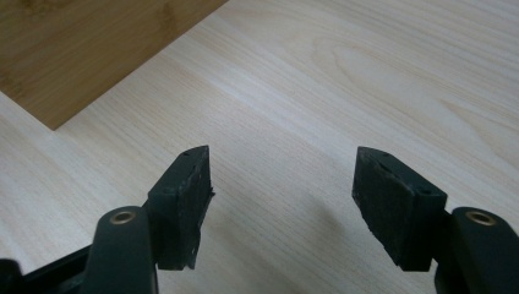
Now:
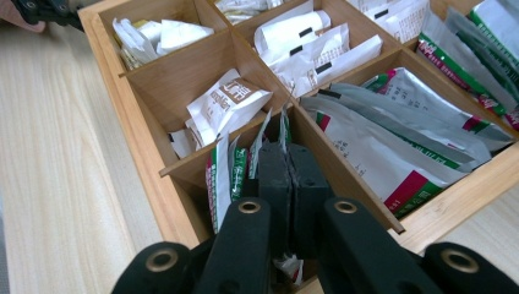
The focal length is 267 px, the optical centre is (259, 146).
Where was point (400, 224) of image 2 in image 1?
out of view
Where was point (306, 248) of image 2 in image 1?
on the gripper
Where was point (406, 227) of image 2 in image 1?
out of view
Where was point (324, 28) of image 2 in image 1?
out of view
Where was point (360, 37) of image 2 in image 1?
out of view
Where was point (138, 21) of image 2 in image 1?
out of view
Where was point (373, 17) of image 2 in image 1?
out of view
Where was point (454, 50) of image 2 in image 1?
out of view
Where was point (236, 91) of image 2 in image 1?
out of view
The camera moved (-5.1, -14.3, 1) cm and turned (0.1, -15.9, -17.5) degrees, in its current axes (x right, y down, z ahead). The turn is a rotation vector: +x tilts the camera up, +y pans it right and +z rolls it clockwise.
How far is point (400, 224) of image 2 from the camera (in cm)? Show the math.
Same point in image 1: out of view, so can't triangulate
Depth ≈ 9.9 cm
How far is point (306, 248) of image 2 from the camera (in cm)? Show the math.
Same point in image 1: it moves with the camera, so can't triangulate
Depth ≈ 7.9 cm
